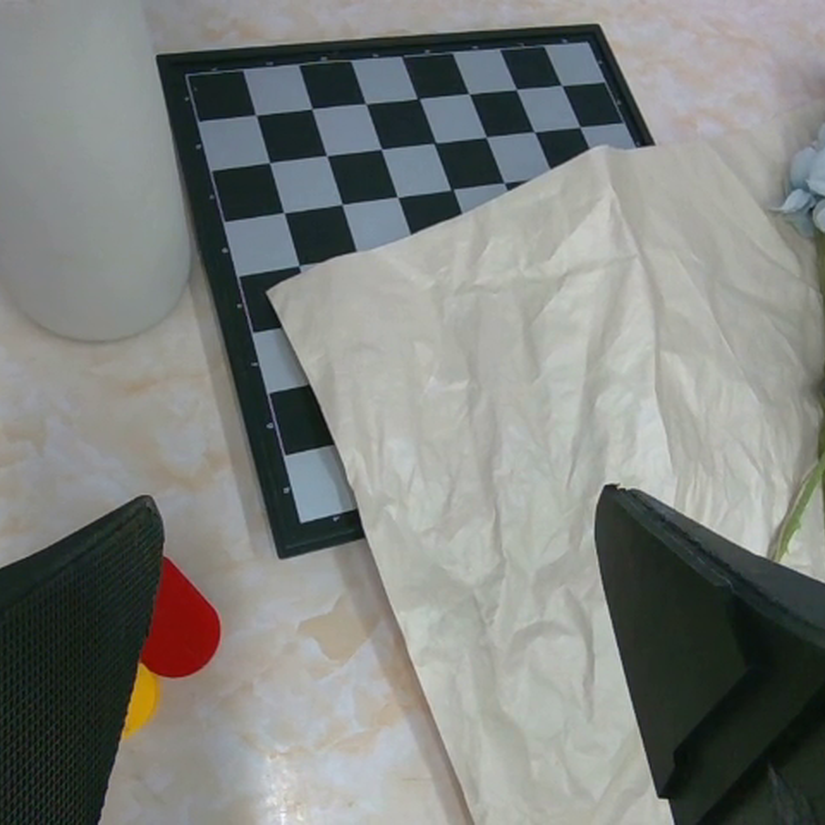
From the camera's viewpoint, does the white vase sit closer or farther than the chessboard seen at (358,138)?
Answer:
closer
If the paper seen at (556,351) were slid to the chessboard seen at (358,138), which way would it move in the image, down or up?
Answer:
up
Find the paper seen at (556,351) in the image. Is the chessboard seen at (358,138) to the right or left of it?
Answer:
left
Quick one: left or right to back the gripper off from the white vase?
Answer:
right
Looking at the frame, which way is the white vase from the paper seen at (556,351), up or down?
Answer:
up
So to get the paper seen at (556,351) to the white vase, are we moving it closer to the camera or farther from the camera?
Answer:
closer
